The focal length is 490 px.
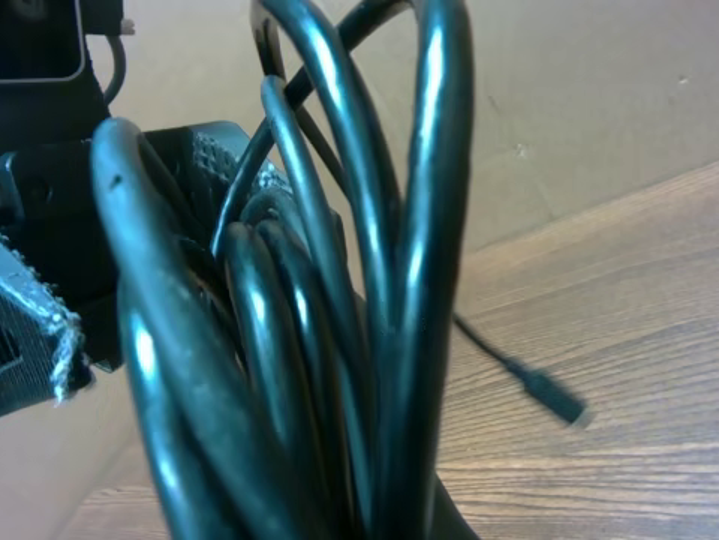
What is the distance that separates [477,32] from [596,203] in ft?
0.897

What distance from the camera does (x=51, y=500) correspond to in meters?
0.902

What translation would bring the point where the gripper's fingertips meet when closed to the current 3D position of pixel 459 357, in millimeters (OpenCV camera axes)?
(115, 69, 475)

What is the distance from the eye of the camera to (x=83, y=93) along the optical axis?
0.159 metres

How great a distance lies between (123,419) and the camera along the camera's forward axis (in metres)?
1.017

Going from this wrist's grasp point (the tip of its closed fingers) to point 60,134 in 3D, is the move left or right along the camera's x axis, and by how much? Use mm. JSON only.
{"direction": "left", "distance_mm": 97}

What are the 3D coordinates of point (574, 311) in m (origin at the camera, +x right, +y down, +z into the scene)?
(0.230, 0.044, 0.510)

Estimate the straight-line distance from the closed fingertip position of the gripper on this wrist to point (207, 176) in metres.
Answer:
0.114

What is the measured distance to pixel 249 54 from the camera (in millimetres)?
700

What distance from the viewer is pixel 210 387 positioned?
0.212 feet

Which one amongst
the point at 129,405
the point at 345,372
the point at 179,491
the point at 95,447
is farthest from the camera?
the point at 129,405

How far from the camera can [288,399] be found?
7.7 centimetres

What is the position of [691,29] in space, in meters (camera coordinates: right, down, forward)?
(0.353, -0.256, 0.499)

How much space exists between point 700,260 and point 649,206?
0.132 metres

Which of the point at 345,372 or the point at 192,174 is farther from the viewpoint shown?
the point at 192,174

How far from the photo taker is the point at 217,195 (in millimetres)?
169

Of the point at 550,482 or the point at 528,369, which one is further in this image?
the point at 528,369

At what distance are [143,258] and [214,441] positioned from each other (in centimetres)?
2.7

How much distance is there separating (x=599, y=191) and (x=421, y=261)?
656mm

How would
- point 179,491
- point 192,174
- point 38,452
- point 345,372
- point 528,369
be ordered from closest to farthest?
point 179,491 < point 345,372 < point 192,174 < point 528,369 < point 38,452

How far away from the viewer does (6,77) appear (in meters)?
0.144

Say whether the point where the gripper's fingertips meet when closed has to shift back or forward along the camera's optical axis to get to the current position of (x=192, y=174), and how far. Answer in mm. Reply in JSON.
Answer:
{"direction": "forward", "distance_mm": 77}

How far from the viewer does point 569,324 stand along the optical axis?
501 mm

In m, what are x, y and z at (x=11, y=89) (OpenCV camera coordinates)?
(-0.103, -0.053, 0.145)

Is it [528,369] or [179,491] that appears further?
[528,369]

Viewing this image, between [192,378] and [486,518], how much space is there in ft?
1.297
